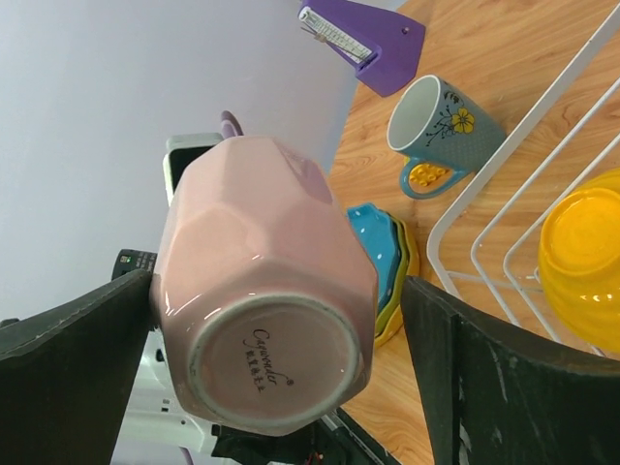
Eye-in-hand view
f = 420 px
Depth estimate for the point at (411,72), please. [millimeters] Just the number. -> 673
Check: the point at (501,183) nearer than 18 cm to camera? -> No.
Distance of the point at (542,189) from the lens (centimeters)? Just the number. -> 38.4
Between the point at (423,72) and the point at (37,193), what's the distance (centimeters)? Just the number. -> 67.8
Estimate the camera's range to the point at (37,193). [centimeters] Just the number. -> 69.9
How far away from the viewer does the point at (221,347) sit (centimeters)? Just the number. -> 10.5
